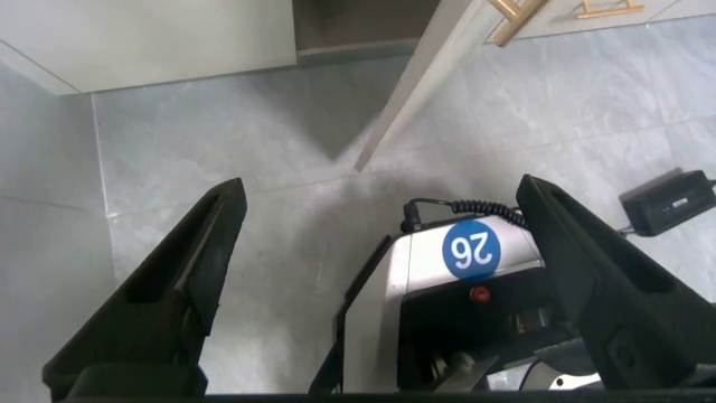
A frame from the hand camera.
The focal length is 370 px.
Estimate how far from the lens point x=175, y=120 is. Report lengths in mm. 794
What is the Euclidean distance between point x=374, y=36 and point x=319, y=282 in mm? 525
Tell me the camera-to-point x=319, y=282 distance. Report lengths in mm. 796
